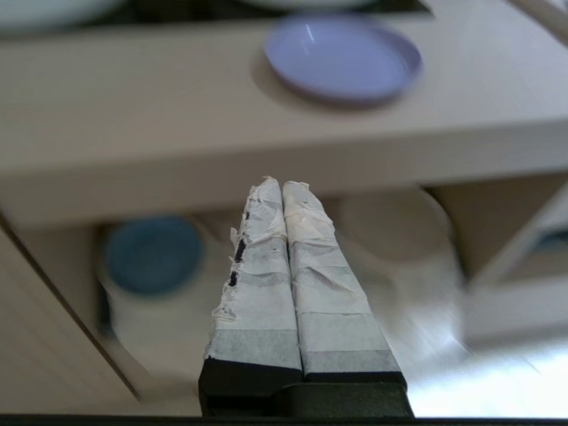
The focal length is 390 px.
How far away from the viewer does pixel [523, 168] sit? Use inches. 21.6
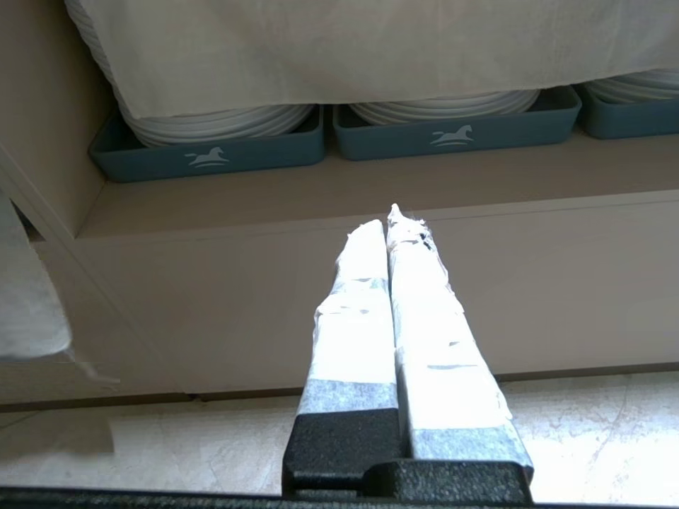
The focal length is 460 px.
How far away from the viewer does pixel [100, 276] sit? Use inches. 19.5
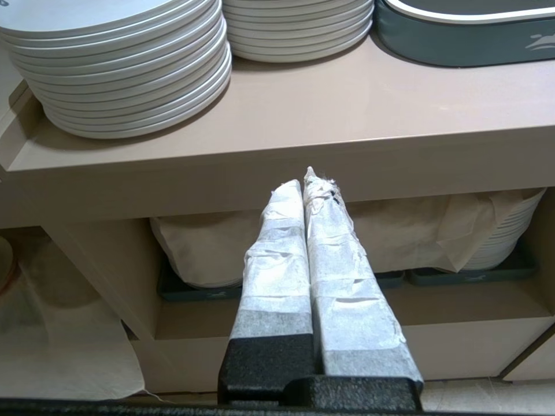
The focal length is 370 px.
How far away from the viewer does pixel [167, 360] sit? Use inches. 32.2
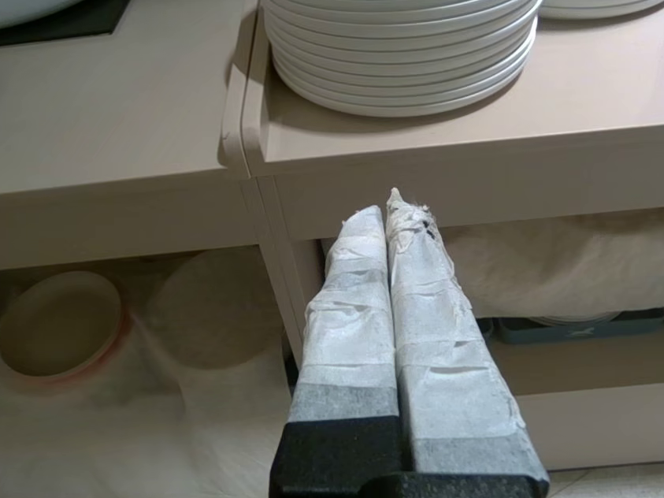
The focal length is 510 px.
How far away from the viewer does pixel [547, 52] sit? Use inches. 17.9
